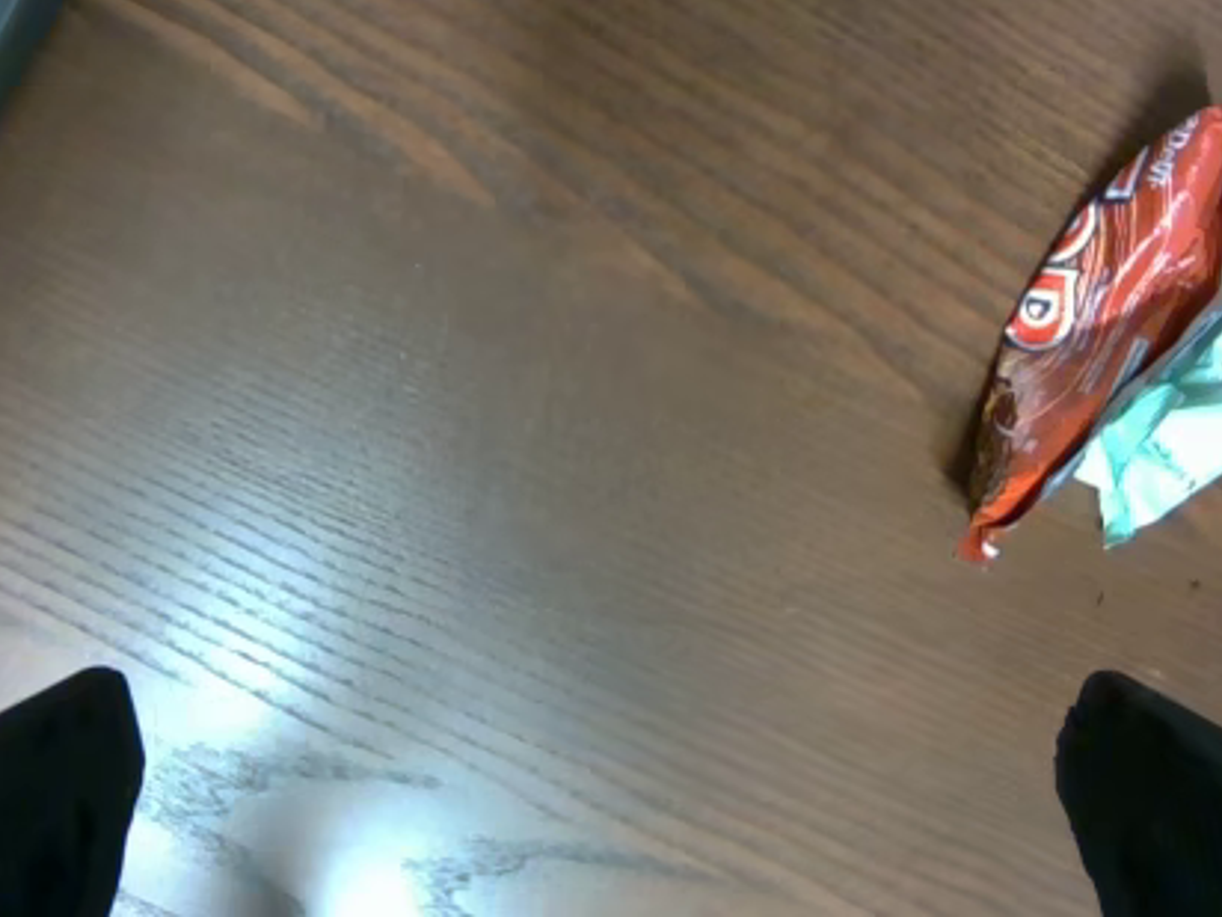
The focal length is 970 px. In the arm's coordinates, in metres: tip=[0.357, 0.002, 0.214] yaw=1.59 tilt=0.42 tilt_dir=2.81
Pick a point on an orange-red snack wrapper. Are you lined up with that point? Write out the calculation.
Orange-red snack wrapper: pixel (1140, 274)
Where the gripper would land: (490, 443)
Gap right in the image ≈ 0.207 m
Gap up in the image ≈ 0.058 m
Image right, in the arm's axes = (cos(yaw), sin(yaw)) = (cos(1.59), sin(1.59)) = (-0.019, 1.000)
Image up, in the arm's axes = (-sin(yaw), cos(yaw)) = (-1.000, -0.019)
Move = gap right × image right + gap up × image up = 0.207 × (-0.019, 1.000) + 0.058 × (-1.000, -0.019) = (-0.062, 0.206) m
New position = tip + move = (0.357, 0.002) + (-0.062, 0.206) = (0.295, 0.208) m
Distance to move = √((-0.062)² + 0.206²) = 0.215 m
Lined up (within 0.02 m)? 0.215 ≥ 0.02, so no
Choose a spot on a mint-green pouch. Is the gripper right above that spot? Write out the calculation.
Mint-green pouch: pixel (1187, 422)
Where the gripper would land: (490, 443)
Gap right in the image ≈ 0.216 m
Gap up in the image ≈ 0.011 m
Image right, in the arm's axes = (cos(yaw), sin(yaw)) = (cos(1.59), sin(1.59)) = (-0.019, 1.000)
Image up, in the arm's axes = (-sin(yaw), cos(yaw)) = (-1.000, -0.019)
Move = gap right × image right + gap up × image up = 0.216 × (-0.019, 1.000) + 0.011 × (-1.000, -0.019) = (-0.015, 0.216) m
New position = tip + move = (0.357, 0.002) + (-0.015, 0.216) = (0.342, 0.218) m
Distance to move = √((-0.015)² + 0.216²) = 0.217 m
Lined up (within 0.02 m)? 0.217 ≥ 0.02, so no
